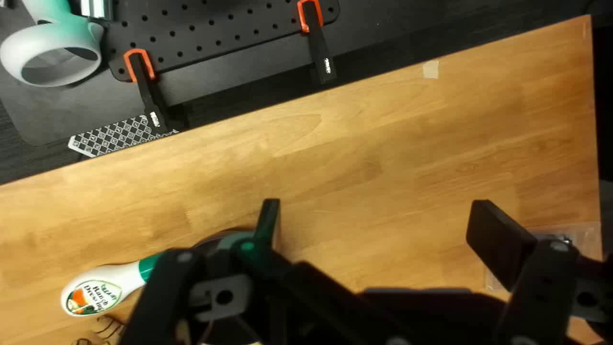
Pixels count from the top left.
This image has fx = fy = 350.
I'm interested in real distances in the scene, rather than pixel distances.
The distance separating point (125, 218) and point (410, 178) is roughly 16.6in.
Relative to the camera, point (279, 131) sits at a depth of 19.5in.
In camera coordinates, point (155, 77) has a depth of 18.0in.
The range from the camera to point (410, 178) is 21.2in.
Point (210, 75) appears at a camera distance of 18.5in.
Between point (125, 218) and point (239, 304), the one more in the foreground is point (239, 304).
Measured from the camera, point (111, 316) is 20.9in away.
